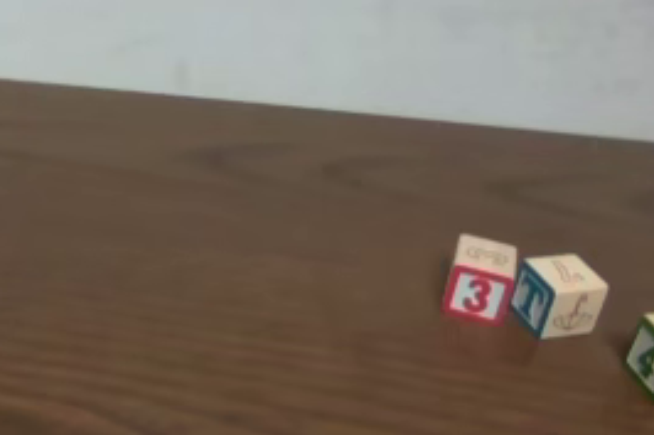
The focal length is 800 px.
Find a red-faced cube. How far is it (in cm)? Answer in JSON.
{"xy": [480, 283], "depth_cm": 39.1}
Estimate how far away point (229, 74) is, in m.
0.601
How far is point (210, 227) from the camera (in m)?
0.461
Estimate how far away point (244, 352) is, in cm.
37.1
